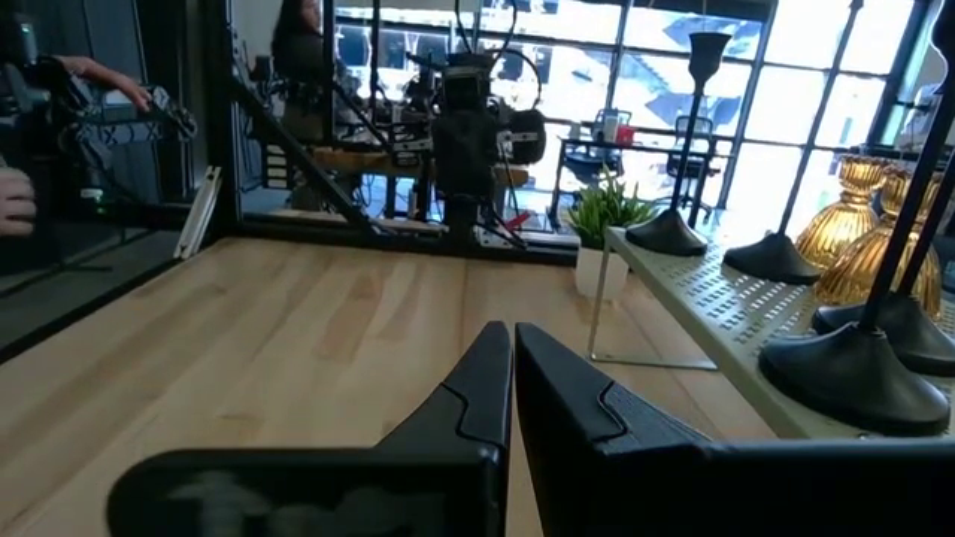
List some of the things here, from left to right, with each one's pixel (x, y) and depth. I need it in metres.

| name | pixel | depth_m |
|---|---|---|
| green potted plant | [600, 208] | 0.611 |
| black candlestick holder | [775, 258] | 0.365 |
| amber glass vase | [849, 281] | 0.317 |
| amber glass vase | [851, 217] | 0.393 |
| black candlestick holder | [852, 373] | 0.197 |
| black candlestick holder | [912, 334] | 0.245 |

